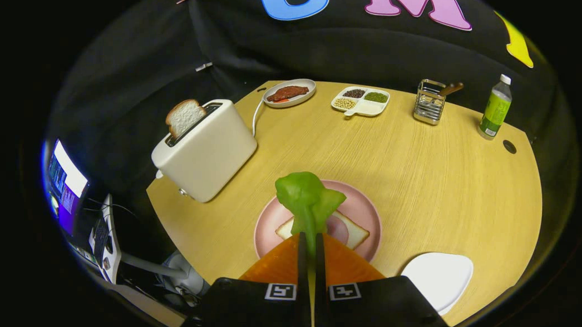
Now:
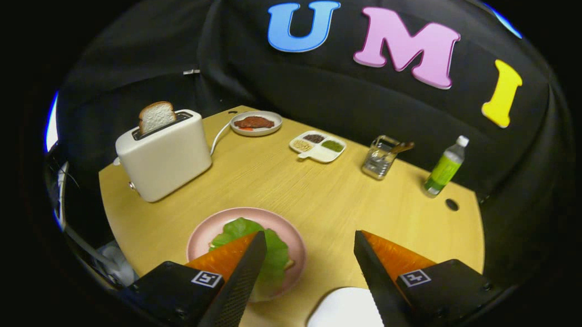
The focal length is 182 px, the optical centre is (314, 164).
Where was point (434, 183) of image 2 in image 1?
[489, 124]
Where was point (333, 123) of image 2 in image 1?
[369, 75]
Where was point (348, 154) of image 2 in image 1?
[394, 103]
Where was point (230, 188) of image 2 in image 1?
[284, 163]
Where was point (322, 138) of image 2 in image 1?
[363, 92]
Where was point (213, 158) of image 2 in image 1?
[257, 139]
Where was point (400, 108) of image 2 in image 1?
[432, 51]
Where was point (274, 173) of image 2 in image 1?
[325, 138]
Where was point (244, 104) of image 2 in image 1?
[271, 79]
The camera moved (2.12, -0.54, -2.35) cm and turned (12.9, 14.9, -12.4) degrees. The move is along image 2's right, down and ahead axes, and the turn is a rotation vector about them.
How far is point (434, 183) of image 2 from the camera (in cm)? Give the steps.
Match in image 1: (489, 124)
Lens distortion: too large to triangulate
Depth by eye ≈ 41.4 cm
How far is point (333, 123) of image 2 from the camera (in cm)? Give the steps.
Match in image 1: (369, 75)
Lens distortion: too large to triangulate
Depth by eye ≈ 71.0 cm
